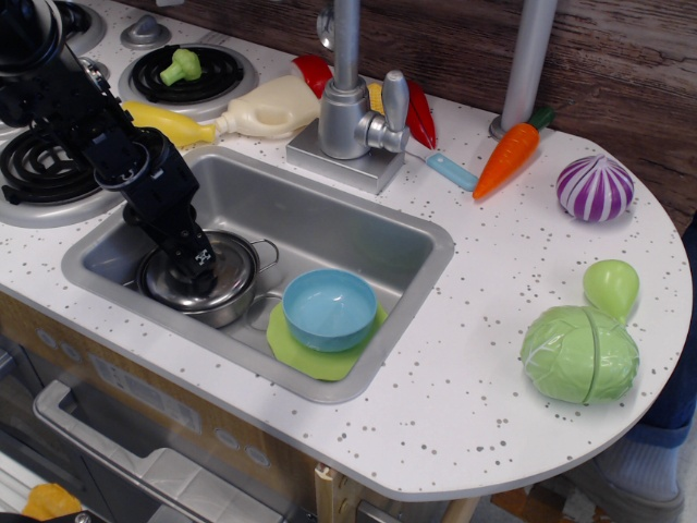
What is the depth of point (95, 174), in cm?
44.4
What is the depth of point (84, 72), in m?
0.367
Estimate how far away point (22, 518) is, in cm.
25.7
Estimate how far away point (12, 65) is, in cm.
31.3
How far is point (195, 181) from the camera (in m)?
0.478
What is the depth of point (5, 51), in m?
0.313
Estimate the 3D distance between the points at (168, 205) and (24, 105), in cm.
13.3
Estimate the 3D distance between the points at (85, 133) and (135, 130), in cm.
3.1
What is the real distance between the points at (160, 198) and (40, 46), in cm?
16.1
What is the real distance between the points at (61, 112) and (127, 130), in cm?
6.0
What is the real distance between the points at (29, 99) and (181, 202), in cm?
14.2
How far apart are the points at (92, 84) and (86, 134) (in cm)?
5.2
